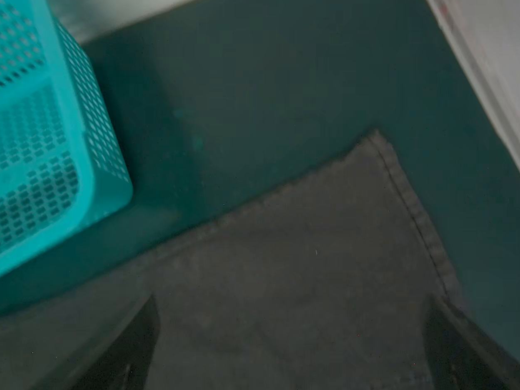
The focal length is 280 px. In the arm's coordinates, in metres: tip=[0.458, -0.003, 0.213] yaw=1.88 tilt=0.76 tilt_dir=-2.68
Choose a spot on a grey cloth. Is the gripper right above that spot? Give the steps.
Grey cloth: pixel (291, 289)
Going straight down, the gripper lands at: (306, 271)
Offset right in the picture ≈ -0.015 m
Offset up in the picture ≈ -0.016 m
Picture right, in the arm's axes = (cos(yaw), sin(yaw)) = (cos(1.88), sin(1.88)) = (-0.304, 0.953)
Picture up, in the arm's axes = (-sin(yaw), cos(yaw)) = (-0.953, -0.304)
Move = offset right × picture right + offset up × picture up = -0.015 × (-0.304, 0.953) + (-0.016) × (-0.953, -0.304) = (0.020, -0.009) m
Target = tip + move = (0.458, -0.003) + (0.020, -0.009) = (0.478, -0.012) m
Length of the move = √(0.020² + (-0.009)²) = 0.022 m
Lined up (within 0.02 m)? 0.022 ≥ 0.02, so no
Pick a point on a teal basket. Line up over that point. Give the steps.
Teal basket: pixel (2, 168)
Going straight down, the gripper lands at: (306, 271)
Offset right in the picture ≈ -0.372 m
Offset up in the picture ≈ 0.106 m
Picture right, in the arm's axes = (cos(yaw), sin(yaw)) = (cos(1.88), sin(1.88)) = (-0.304, 0.953)
Picture up, in the arm's axes = (-sin(yaw), cos(yaw)) = (-0.953, -0.304)
Move = offset right × picture right + offset up × picture up = -0.372 × (-0.304, 0.953) + 0.106 × (-0.953, -0.304) = (0.012, -0.387) m
Target = tip + move = (0.458, -0.003) + (0.012, -0.387) = (0.470, -0.390) m
Length of the move = √(0.012² + (-0.387)²) = 0.387 m
Lined up to begin with (within 0.02 m)? 0.387 ≥ 0.02, so no
